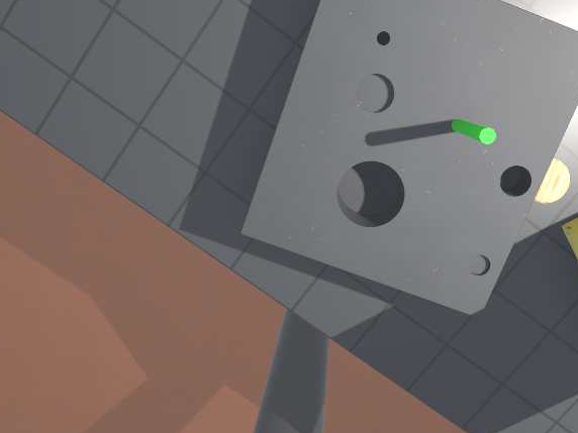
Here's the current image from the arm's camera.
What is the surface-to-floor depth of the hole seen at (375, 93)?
Approximately 0.005 m
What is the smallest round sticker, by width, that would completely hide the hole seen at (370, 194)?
Approximately 0.041 m
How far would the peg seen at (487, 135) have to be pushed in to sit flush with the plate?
Approximately 0.068 m
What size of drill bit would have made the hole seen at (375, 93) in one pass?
Approximately 0.022 m
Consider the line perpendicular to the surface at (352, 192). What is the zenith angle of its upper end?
Approximately 0 deg
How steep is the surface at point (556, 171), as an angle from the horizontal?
Approximately 0 deg
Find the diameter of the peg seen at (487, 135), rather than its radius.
Approximately 0.007 m
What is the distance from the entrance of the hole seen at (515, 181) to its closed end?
Approximately 0.021 m
